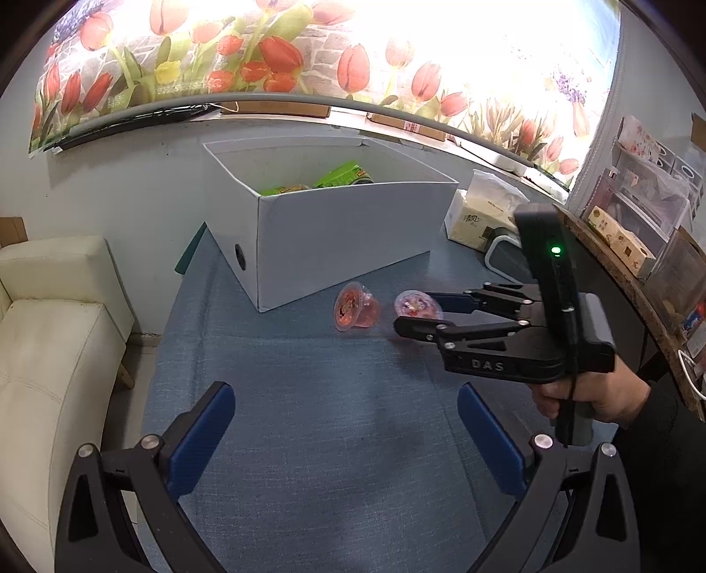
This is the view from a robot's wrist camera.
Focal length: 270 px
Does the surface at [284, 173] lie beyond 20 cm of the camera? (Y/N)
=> Y
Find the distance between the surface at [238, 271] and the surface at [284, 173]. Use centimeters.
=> roughly 20.1 cm
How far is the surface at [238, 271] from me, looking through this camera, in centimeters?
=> roughly 26.5 cm
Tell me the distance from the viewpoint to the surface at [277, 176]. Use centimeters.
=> roughly 37.1 cm
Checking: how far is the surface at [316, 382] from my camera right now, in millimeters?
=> roughly 218 mm
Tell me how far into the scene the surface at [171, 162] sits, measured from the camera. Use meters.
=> roughly 0.415 m
